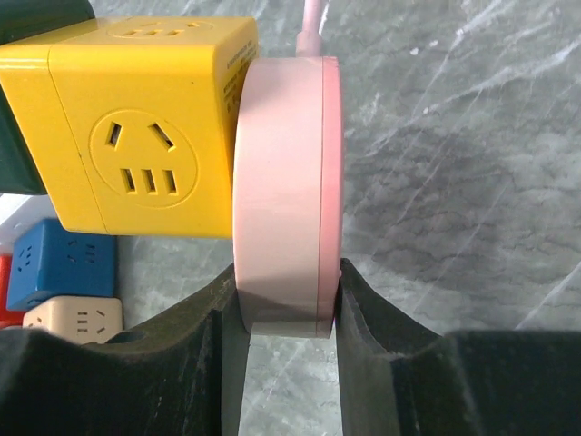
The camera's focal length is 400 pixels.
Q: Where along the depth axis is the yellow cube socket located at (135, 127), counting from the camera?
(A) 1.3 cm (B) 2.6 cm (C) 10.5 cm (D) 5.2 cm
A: (C)
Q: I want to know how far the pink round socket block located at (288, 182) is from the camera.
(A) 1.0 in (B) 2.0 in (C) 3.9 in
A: (C)
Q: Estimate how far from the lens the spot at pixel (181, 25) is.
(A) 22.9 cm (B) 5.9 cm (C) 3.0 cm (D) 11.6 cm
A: (D)
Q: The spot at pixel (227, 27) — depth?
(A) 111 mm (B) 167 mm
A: (A)
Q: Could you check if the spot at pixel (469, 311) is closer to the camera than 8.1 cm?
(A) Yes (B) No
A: (B)
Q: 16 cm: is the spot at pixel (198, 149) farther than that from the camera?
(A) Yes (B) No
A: (B)
